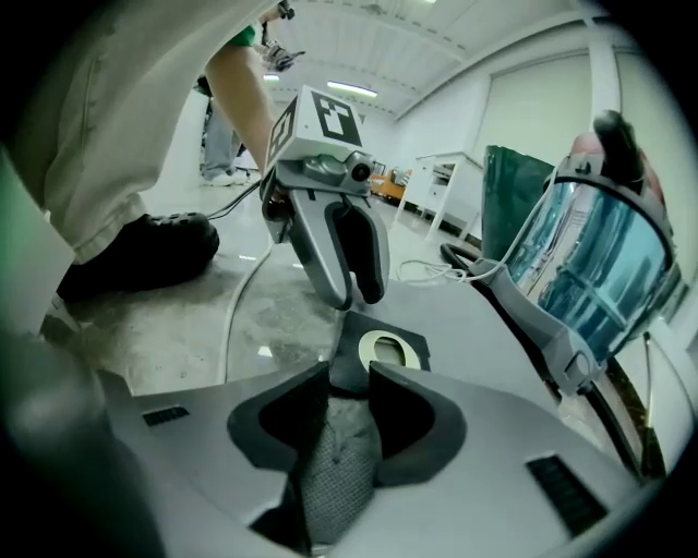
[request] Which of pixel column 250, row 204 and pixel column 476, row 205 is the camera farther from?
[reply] pixel column 476, row 205
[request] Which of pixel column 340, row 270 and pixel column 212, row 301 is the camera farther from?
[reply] pixel column 212, row 301
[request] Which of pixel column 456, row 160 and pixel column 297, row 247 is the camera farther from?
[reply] pixel column 456, row 160
